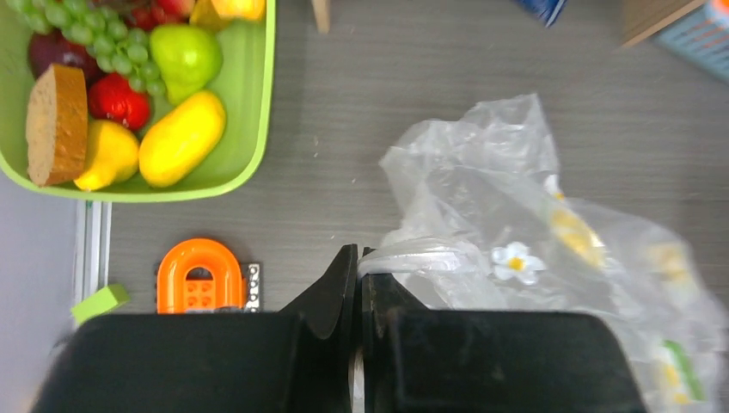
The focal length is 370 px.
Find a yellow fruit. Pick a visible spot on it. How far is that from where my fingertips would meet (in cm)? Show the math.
Where the fingertips would meet: pixel (356, 253), depth: about 14.9 cm
Yellow fruit: pixel (180, 139), depth: about 39.6 cm
Forward = object depth - fingertip depth = 39.6 - 14.9 = 24.7 cm
Right of the fingertips: about -19.4 cm
Down from the fingertips: about -9.1 cm
Distance = sqrt(forward^2 + right^2 + down^2) = sqrt(24.7^2 + (-19.4)^2 + (-9.1)^2) = 32.7 cm
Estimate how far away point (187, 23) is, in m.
0.41
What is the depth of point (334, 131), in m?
0.46
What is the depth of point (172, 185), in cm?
42.1
